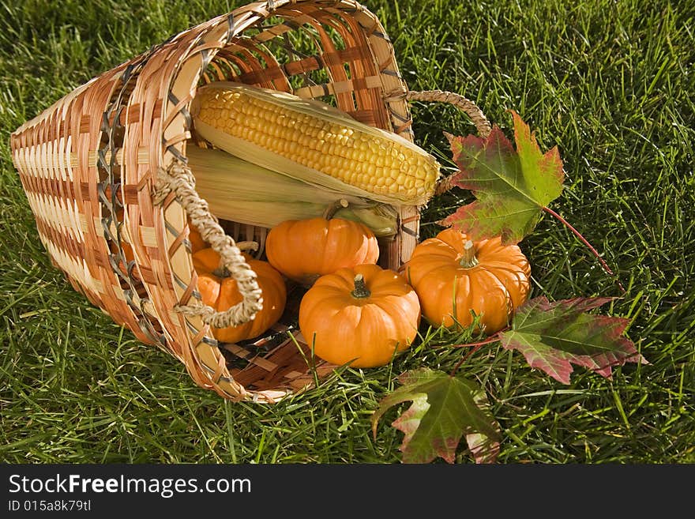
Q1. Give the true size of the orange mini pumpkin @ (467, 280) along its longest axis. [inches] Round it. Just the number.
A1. 3

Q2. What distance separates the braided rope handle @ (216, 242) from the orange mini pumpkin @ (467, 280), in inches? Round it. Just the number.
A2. 7

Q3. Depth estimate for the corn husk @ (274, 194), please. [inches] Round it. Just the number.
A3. 29

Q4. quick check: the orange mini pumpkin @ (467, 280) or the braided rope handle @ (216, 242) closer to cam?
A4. braided rope handle

